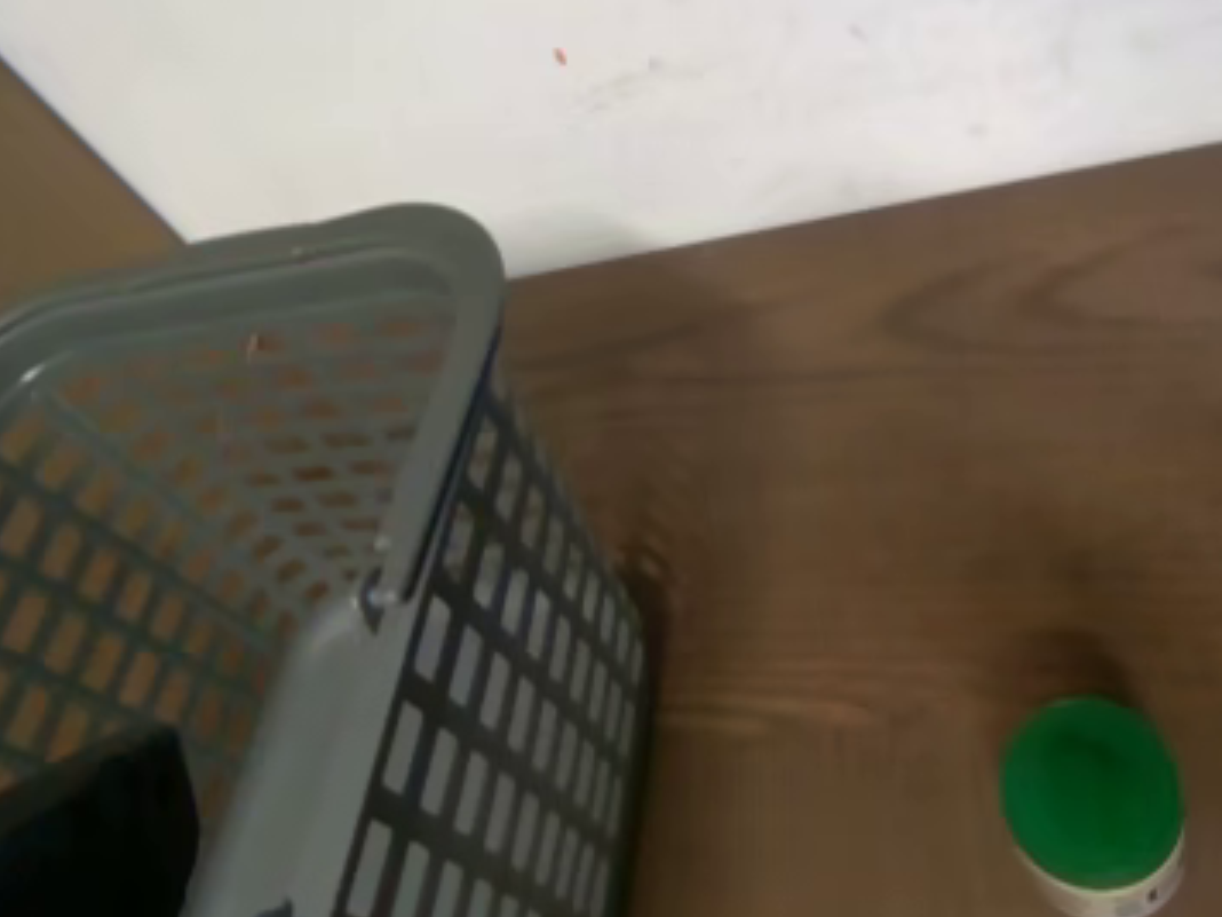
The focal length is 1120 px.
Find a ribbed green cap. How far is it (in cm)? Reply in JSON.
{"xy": [1089, 771], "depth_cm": 41.4}
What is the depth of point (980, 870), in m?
0.483
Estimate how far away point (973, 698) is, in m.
0.529
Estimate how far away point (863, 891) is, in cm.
49.4
